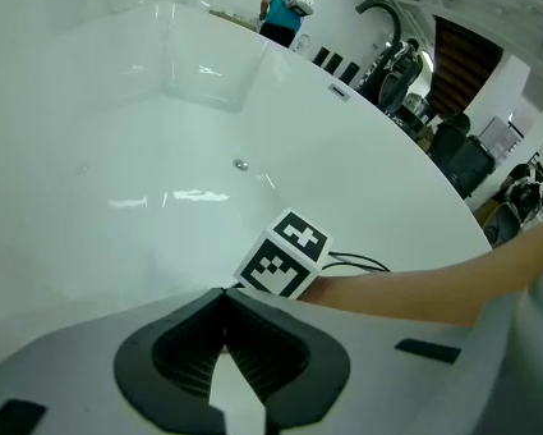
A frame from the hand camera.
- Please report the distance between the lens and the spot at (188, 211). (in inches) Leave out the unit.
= 19.4
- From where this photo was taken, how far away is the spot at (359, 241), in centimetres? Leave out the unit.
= 56.1
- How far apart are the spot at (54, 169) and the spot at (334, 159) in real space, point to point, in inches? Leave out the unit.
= 35.3
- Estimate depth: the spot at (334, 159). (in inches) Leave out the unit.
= 24.7
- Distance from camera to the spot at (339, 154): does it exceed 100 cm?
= nope
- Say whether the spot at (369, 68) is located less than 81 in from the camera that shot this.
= nope
